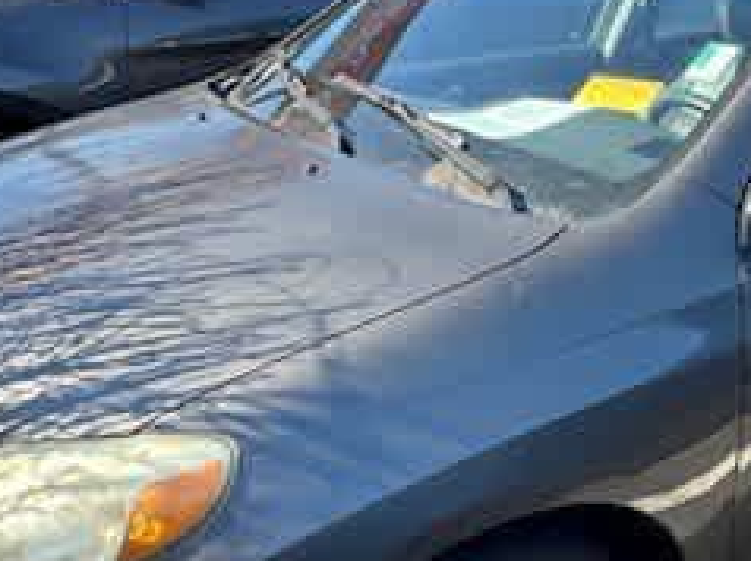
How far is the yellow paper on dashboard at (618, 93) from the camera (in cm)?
245.3
